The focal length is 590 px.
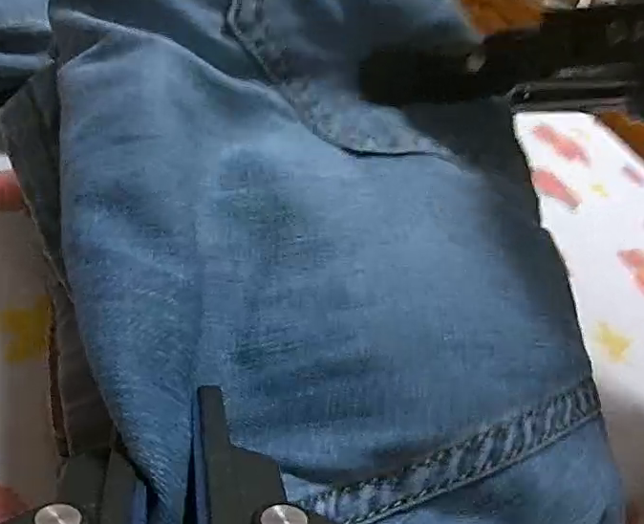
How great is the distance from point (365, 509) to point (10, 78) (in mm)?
243

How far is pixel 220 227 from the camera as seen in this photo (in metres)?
0.138

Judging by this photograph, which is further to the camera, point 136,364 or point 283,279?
point 283,279

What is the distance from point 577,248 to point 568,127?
0.254 m

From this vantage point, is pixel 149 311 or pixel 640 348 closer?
pixel 149 311

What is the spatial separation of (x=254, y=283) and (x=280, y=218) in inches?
0.77

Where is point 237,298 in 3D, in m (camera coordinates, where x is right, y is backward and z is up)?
(-0.019, -0.132, -0.008)

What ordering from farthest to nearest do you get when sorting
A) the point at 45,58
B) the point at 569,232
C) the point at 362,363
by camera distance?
the point at 569,232
the point at 45,58
the point at 362,363

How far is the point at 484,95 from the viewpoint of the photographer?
19.3 cm

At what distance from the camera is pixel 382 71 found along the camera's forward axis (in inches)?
7.46

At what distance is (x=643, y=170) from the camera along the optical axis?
1.829ft

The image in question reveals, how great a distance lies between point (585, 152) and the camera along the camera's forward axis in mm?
523

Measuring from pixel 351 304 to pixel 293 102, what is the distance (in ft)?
0.222

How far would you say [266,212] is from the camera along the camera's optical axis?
14.6 centimetres

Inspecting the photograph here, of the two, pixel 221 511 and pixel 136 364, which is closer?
pixel 221 511

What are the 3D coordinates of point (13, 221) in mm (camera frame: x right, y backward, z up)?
(-123, -217, 17)

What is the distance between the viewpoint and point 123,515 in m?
0.079

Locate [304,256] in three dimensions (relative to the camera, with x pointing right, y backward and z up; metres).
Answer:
(-0.004, -0.144, 0.001)

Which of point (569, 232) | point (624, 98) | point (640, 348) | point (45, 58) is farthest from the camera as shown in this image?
point (569, 232)

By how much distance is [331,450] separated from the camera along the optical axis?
0.123 metres

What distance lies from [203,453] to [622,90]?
0.181 meters

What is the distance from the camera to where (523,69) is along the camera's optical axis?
7.39 inches
